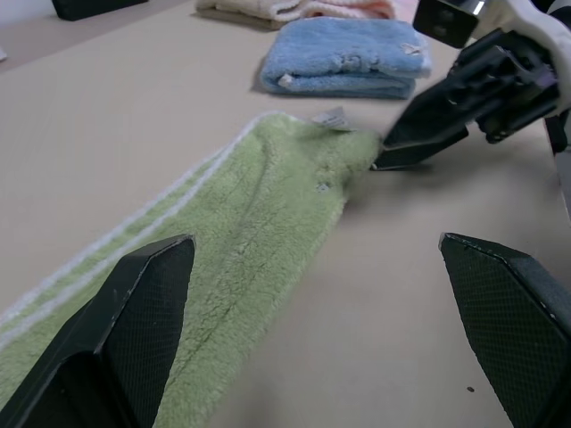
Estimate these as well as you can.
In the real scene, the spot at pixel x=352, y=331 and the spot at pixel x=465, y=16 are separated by 197 mm, point to point.
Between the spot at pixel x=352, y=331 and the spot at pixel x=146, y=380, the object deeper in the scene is the spot at pixel x=352, y=331.
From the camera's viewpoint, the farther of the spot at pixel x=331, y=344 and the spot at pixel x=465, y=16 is the spot at pixel x=465, y=16.
